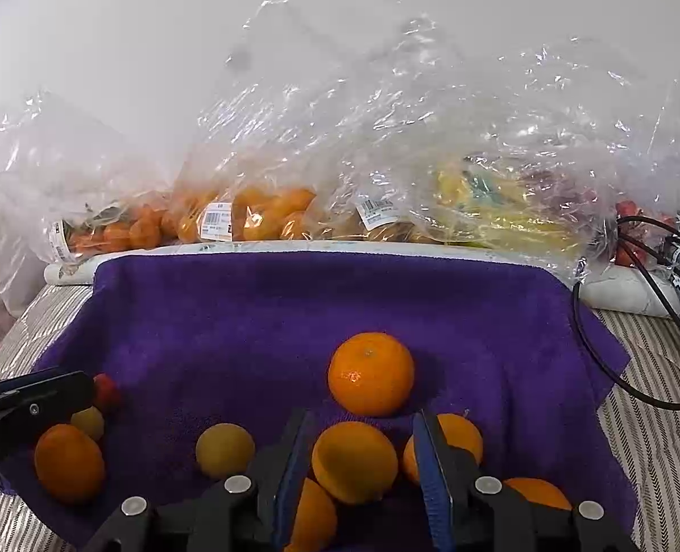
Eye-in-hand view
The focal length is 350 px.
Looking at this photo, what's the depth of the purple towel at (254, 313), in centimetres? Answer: 23.4 centimetres
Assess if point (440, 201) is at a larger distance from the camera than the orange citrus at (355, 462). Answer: yes
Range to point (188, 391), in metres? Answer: 0.188 metres
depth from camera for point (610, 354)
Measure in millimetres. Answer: 150 millimetres
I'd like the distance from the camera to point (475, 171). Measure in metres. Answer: 0.236 metres
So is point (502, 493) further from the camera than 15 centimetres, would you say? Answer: no
